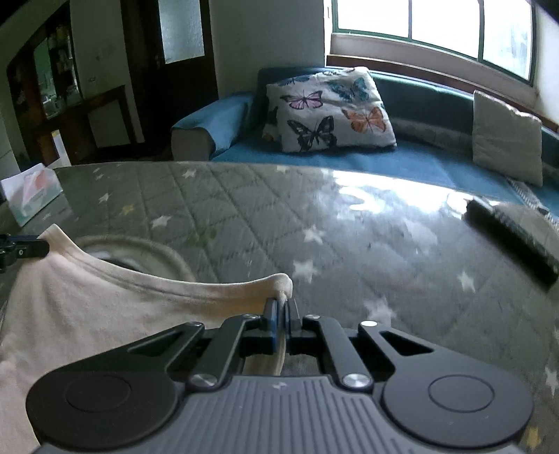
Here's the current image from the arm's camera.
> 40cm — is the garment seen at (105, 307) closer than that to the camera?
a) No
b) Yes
b)
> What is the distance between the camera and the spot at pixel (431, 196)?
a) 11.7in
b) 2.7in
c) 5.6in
a)
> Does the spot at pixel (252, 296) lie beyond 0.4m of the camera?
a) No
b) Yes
a)
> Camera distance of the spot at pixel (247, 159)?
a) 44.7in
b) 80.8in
a)
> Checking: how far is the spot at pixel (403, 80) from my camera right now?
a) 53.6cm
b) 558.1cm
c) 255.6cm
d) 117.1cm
d)
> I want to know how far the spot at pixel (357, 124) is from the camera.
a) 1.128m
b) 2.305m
a)
